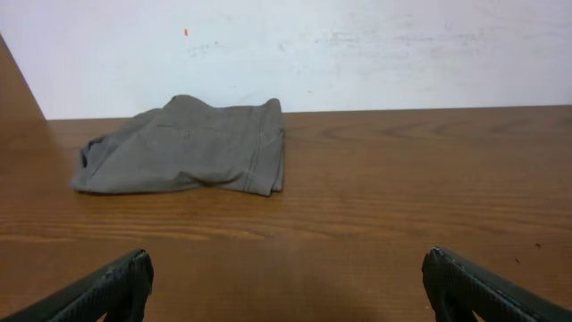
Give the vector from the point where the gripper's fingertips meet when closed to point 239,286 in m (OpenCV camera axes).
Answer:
(-0.045, 0.084, 0.177)

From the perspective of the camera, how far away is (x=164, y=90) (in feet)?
1.917

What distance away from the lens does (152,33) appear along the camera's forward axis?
528mm

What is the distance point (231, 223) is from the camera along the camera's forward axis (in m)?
0.342

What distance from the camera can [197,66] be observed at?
558 mm

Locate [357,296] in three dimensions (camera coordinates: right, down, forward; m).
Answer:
(0.062, 0.121, 0.260)

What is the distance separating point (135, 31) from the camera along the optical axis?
0.527 metres

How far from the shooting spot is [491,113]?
0.575 meters

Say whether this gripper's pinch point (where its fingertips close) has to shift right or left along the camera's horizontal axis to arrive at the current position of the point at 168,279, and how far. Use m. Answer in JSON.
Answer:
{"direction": "left", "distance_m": 0.115}

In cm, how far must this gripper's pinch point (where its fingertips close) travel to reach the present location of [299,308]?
18.4

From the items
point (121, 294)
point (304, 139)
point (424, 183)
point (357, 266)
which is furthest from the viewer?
point (304, 139)

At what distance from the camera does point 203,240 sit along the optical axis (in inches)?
12.67

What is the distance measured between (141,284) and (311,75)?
1.721 ft

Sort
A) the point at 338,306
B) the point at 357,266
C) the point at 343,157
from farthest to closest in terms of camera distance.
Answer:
the point at 343,157 > the point at 357,266 > the point at 338,306

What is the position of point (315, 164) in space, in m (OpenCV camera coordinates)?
(0.042, 0.004, 0.442)

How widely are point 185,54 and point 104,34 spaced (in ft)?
0.490

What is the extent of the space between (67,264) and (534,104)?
0.821 metres

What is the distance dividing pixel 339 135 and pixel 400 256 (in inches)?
10.43

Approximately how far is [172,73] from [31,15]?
0.253 meters

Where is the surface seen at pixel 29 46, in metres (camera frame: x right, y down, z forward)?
(-0.487, -0.218, 0.543)

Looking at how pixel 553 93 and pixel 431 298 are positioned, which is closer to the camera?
pixel 431 298

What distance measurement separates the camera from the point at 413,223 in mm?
333

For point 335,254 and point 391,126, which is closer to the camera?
point 335,254

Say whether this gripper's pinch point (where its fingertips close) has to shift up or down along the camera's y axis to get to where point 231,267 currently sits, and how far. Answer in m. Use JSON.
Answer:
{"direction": "down", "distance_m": 0.072}

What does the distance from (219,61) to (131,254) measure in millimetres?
522

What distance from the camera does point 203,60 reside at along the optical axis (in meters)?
0.551
